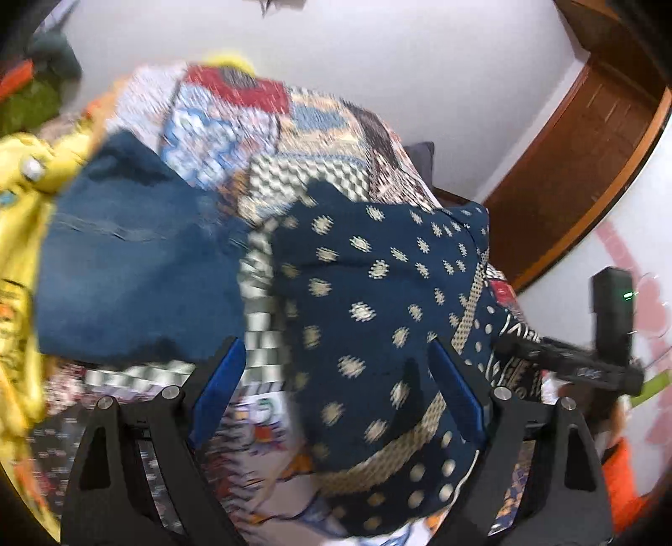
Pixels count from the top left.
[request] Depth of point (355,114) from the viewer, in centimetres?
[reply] Point (355,114) sits about 50.8 centimetres away.
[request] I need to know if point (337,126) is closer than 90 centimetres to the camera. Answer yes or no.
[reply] yes
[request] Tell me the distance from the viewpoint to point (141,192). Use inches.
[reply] Around 9.7 inches.
